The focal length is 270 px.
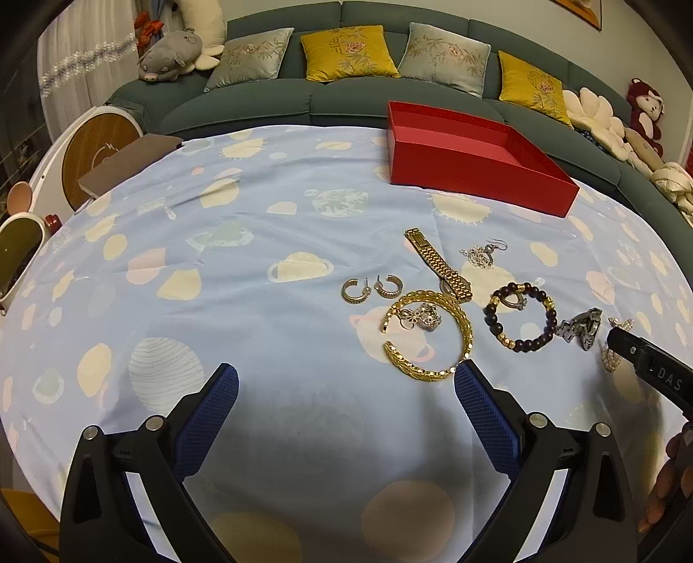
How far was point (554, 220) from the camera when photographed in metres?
0.25

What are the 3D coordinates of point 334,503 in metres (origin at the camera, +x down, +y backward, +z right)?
(0.100, -0.097, -0.006)

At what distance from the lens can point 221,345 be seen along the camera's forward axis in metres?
0.14

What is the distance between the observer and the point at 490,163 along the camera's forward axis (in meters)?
0.23

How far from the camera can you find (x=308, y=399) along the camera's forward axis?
0.13 meters

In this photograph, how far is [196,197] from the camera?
0.833 ft

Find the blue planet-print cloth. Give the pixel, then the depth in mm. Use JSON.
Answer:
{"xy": [260, 242], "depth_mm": 204}

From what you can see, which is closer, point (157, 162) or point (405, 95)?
point (157, 162)

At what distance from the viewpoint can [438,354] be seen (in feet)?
0.48

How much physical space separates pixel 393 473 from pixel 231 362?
0.349ft

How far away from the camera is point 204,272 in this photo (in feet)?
0.57

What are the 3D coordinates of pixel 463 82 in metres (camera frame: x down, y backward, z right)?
(-0.947, -0.862, 0.523)

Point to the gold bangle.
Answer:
(426, 333)

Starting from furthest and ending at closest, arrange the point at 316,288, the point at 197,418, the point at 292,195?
the point at 292,195 → the point at 316,288 → the point at 197,418

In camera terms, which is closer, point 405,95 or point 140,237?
point 140,237

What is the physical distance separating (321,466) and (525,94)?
1496mm

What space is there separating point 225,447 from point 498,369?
16.0 centimetres

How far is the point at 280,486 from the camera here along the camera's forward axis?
101 millimetres

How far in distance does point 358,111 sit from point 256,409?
2.995 ft
